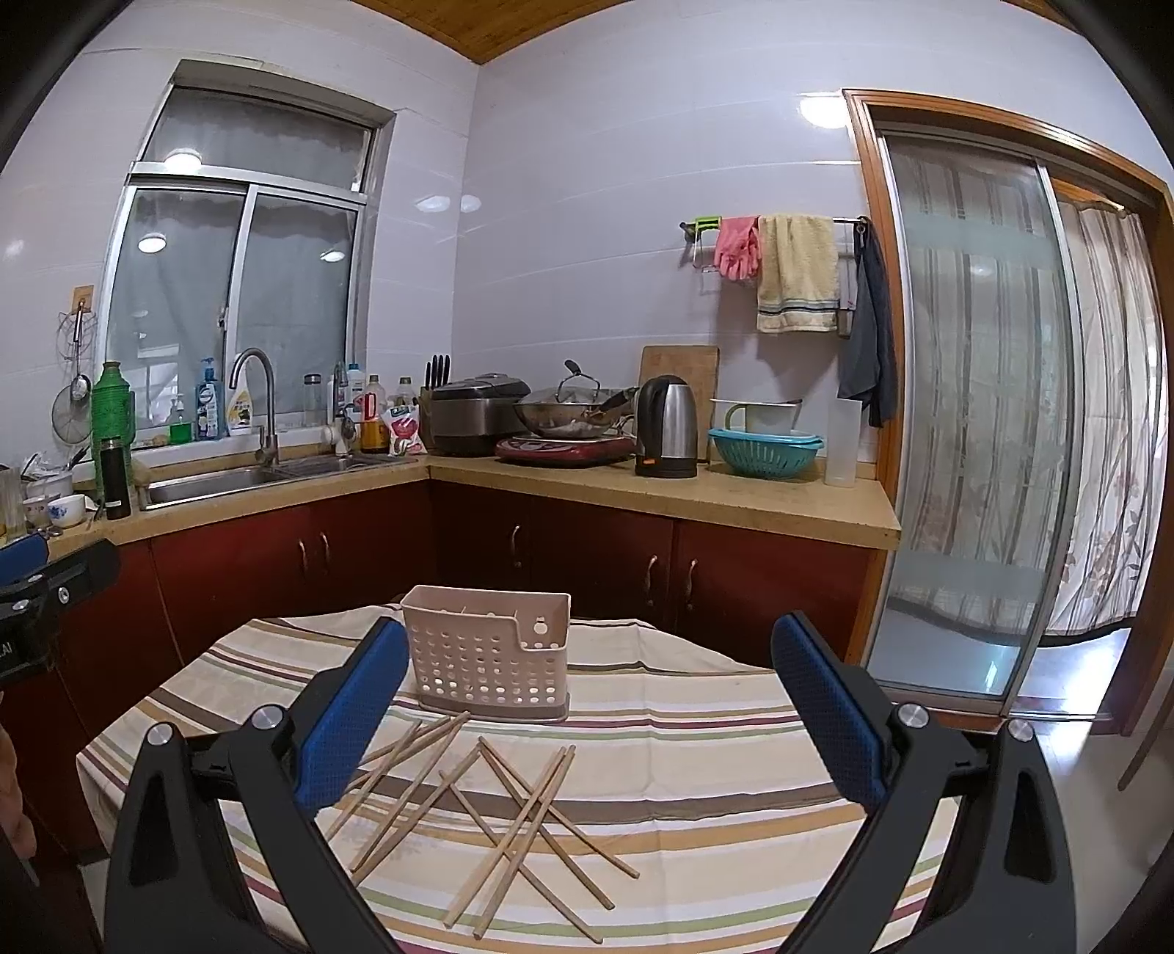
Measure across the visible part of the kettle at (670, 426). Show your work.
Real size ≈ 13.9 cm
Edges: (636, 426), (696, 426)
Size in the image = 696 - 636 = 60 px
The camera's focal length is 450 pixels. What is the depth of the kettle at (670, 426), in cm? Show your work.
Depth = focal length × real size / size in the image = 450 × 13.9 / 60 = 104.2 cm
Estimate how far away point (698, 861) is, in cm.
27.9
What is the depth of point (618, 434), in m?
1.268
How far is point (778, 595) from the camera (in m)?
0.747
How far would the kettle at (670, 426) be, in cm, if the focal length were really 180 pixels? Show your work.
Depth = focal length × real size / size in the image = 180 × 13.9 / 60 = 41.7 cm
